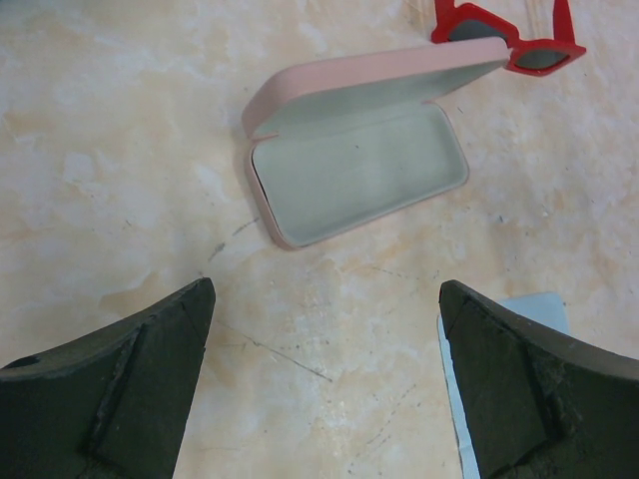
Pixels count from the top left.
Tell me how much farther the gripper must advance to line up with the light blue cloth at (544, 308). Measure in m.
Answer: 0.082 m.
Tell me how much farther the gripper must advance to line up with the lid at (318, 90). Measure in m.
Answer: 0.079 m.
Tell me how much farther the gripper must advance to line up with the pink case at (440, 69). Measure in m.
Answer: 0.118 m.
Would you need to slide right to line up with the light blue cloth? Return a boolean.
Answer: True
Left or right: which way must the jaws travel to line up with the pink case?
Answer: Right.
